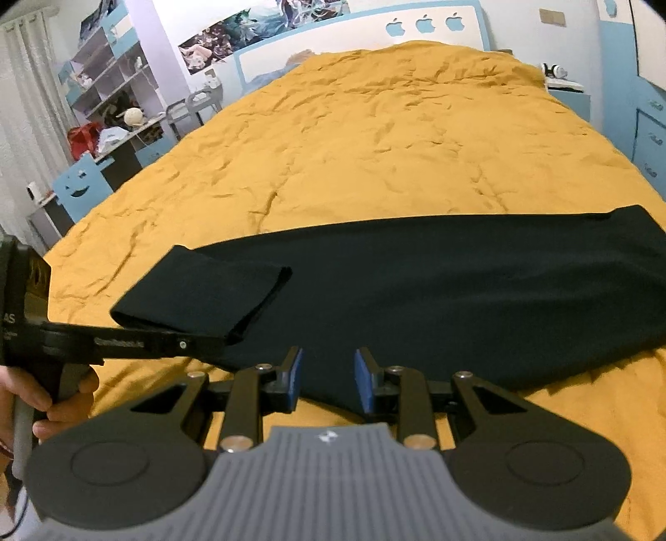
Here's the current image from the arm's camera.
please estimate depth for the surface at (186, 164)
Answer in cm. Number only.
95.6

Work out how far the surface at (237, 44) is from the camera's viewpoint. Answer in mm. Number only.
1619

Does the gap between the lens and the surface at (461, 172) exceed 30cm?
Yep.

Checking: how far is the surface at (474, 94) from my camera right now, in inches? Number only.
29.9

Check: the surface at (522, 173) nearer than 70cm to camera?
Yep.

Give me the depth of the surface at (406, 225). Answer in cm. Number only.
34.1

